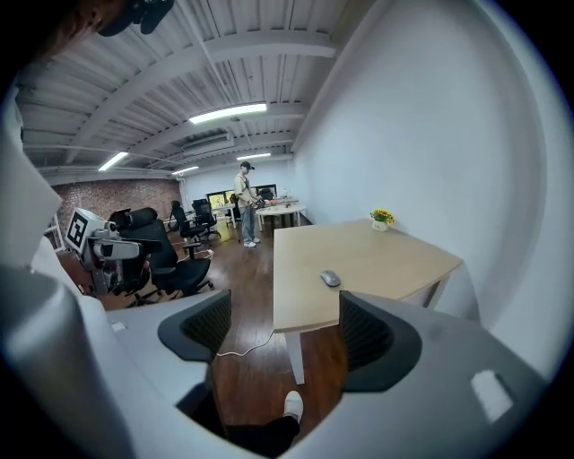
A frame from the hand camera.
- Tell me how far into the scene pixel (263, 303) sits, measured from the camera. Answer in m.
= 1.38
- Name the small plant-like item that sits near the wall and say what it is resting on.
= A small pot of yellow flowers is resting on the light wooden table.
- Pixel (353, 201): how much farther than the mouse at (330, 280), in m?
= 1.11
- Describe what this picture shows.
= A fisheye view from between two gripper fingers shows an office-like room with a pale table, dark office chairs, a brick wall, a wooden floor and a person standing in the background.
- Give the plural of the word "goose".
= Geese
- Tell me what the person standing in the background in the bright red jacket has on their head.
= The person's jacket is beige rather than bright red, and they have a dark cap on their head.
- What's the depth of pixel (278, 151) in this frame, in m?
= 5.89
